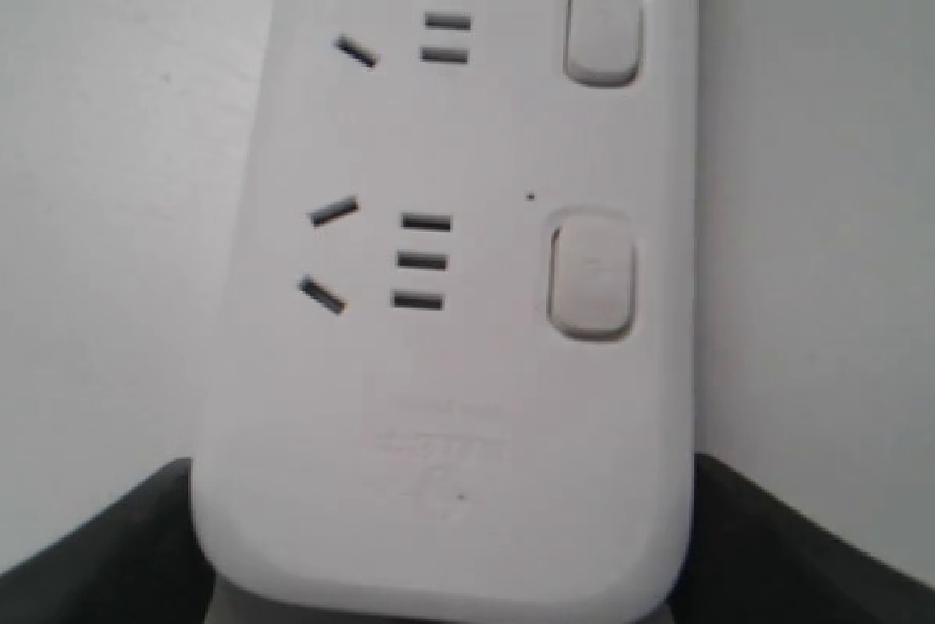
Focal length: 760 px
<question>Suppose the camera were aimed squarely at the switch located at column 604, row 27. Which way, left or right, should it pan to center the power strip?
Options: left | right</question>
<answer>left</answer>
<question>After turning this image a quarter turn counterclockwise, is the switch above or below the power strip?
Options: below | above</question>
<answer>above</answer>
